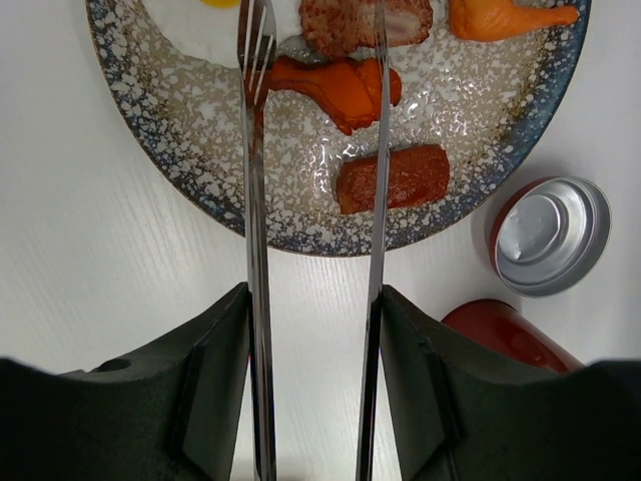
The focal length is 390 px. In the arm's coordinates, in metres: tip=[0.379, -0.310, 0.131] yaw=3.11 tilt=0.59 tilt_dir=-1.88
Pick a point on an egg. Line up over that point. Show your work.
Egg: pixel (201, 27)
Where the gripper would land: (289, 226)
Offset right in the image ≈ -0.044 m
Offset up in the image ≈ 0.109 m
Image right, in the arm's axes = (cos(yaw), sin(yaw)) = (cos(3.11), sin(3.11)) = (-1.000, 0.032)
Image up, in the arm's axes = (-sin(yaw), cos(yaw)) = (-0.032, -1.000)
Move = offset right × image right + offset up × image up = -0.044 × (-1.000, 0.032) + 0.109 × (-0.032, -1.000) = (0.041, -0.110) m
Goal = tip + move = (0.379, -0.310) + (0.041, -0.110) = (0.420, -0.420) m
Length of the move = √(0.041² + (-0.110)²) = 0.117 m
Lined up to begin with (within 0.02 m)? 0.117 ≥ 0.02, so no
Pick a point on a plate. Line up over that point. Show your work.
Plate: pixel (484, 100)
Where the gripper would land: (289, 226)
Offset right in the image ≈ 0.125 m
Offset up in the image ≈ 0.078 m
Image right, in the arm's axes = (cos(yaw), sin(yaw)) = (cos(3.11), sin(3.11)) = (-1.000, 0.032)
Image up, in the arm's axes = (-sin(yaw), cos(yaw)) = (-0.032, -1.000)
Move = offset right × image right + offset up × image up = 0.125 × (-1.000, 0.032) + 0.078 × (-0.032, -1.000) = (-0.127, -0.074) m
Goal = tip + move = (0.379, -0.310) + (-0.127, -0.074) = (0.252, -0.384) m
Length of the move = √((-0.127)² + (-0.074)²) = 0.147 m
Lined up to begin with (within 0.02 m)? 0.147 ≥ 0.02, so no
